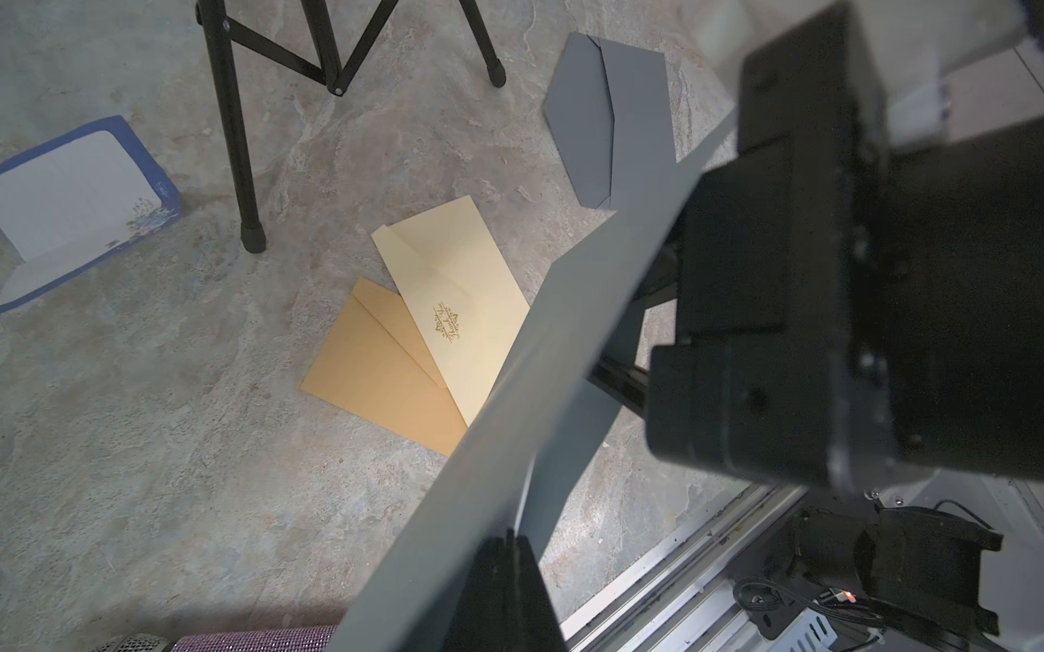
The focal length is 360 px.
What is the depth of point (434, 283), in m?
0.350
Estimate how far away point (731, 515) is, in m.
0.371
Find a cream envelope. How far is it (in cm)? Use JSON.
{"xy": [462, 295], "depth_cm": 35.3}
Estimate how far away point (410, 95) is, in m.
0.382
